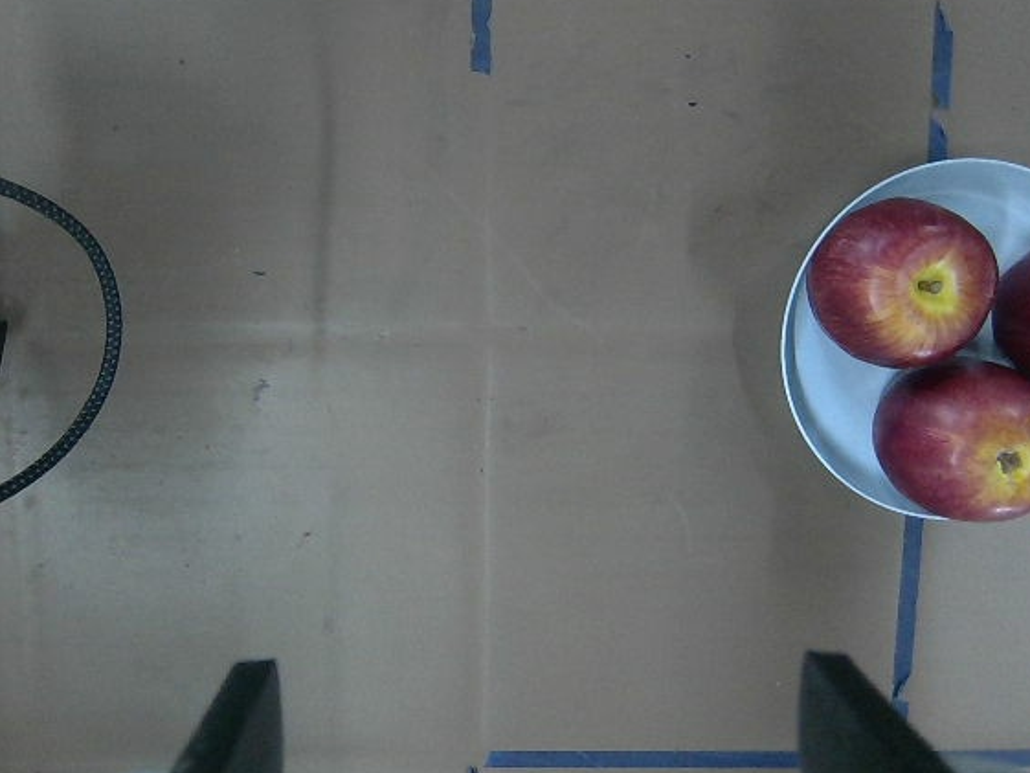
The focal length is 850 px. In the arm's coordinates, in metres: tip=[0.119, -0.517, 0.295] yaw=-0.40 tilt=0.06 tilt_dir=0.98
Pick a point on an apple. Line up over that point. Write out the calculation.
Apple: at (902, 278)
Where the gripper would land: (493, 455)
Error right in the image ≈ 0.179 m
Error up in the image ≈ 0.084 m
Image right, in the arm's axes = (cos(yaw), sin(yaw)) = (cos(-0.40), sin(-0.40)) = (0.921, -0.389)
Image up, in the arm's axes = (-sin(yaw), cos(yaw)) = (0.389, 0.921)
Move = error right * image right + error up * image up = 0.179 * (0.921, -0.389) + 0.084 * (0.389, 0.921) = (0.198, 0.008) m
Target = tip + move = (0.119, -0.517) + (0.198, 0.008) = (0.317, -0.509) m
Distance to move = sqrt(0.198^2 + 0.008^2) = 0.198 m
Lined up to begin with (within 0.02 m)? 0.198 >= 0.02, so no
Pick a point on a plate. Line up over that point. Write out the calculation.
Plate: at (1005, 199)
Where the gripper would land: (493, 455)
Error right in the image ≈ 0.263 m
Error up in the image ≈ 0.126 m
Image right, in the arm's axes = (cos(yaw), sin(yaw)) = (cos(-0.40), sin(-0.40)) = (0.921, -0.389)
Image up, in the arm's axes = (-sin(yaw), cos(yaw)) = (0.389, 0.921)
Move = error right * image right + error up * image up = 0.263 * (0.921, -0.389) + 0.126 * (0.389, 0.921) = (0.291, 0.014) m
Target = tip + move = (0.119, -0.517) + (0.291, 0.014) = (0.410, -0.503) m
Distance to move = sqrt(0.291^2 + 0.014^2) = 0.291 m
Lined up to begin with (within 0.02 m)? 0.291 >= 0.02, so no
